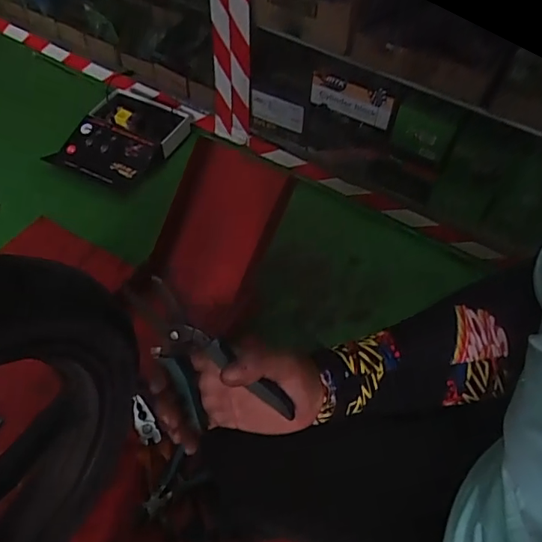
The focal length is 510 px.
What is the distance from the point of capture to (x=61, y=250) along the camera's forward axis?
906 millimetres

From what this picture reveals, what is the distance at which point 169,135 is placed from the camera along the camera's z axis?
1.240 m

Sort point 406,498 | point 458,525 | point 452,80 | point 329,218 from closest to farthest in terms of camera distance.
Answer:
point 458,525 → point 406,498 → point 452,80 → point 329,218

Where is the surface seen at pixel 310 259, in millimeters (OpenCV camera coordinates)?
(85, -25, 1113)

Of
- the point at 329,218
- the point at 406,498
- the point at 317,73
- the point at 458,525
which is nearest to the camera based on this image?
the point at 458,525

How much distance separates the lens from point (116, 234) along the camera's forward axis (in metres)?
1.353

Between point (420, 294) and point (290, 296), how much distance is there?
0.269m

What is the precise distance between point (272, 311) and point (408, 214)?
374 mm

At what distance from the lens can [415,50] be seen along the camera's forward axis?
90.2cm

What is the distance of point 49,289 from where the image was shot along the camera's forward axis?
1.279 feet

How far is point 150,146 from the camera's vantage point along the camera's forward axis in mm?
1217

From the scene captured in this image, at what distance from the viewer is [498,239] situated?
1.030m

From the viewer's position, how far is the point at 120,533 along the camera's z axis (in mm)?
628

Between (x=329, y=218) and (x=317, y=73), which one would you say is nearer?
(x=317, y=73)

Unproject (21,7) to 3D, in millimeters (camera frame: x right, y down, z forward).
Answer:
(-694, -732, 1430)

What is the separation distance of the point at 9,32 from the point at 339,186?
1.122m

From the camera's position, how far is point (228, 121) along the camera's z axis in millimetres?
1234

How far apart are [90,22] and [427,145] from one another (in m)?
0.882

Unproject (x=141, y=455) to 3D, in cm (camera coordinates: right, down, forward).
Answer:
(-17.3, 24.6, 68.5)

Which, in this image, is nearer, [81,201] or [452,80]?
[452,80]

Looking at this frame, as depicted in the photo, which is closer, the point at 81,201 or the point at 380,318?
the point at 380,318

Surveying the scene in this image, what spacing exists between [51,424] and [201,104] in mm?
982

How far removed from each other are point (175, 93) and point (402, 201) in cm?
62.7
